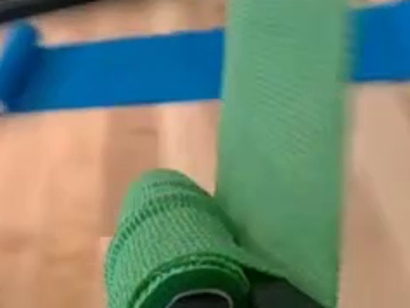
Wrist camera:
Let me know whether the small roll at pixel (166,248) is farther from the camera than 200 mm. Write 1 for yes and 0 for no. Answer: 0
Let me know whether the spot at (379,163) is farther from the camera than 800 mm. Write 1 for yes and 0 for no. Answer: 0
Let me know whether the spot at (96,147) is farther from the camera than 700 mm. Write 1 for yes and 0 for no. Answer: 0
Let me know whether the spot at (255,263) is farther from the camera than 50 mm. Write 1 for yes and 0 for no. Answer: 1
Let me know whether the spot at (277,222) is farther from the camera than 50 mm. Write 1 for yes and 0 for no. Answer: 1
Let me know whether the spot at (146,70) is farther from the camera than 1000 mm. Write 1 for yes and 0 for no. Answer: 0
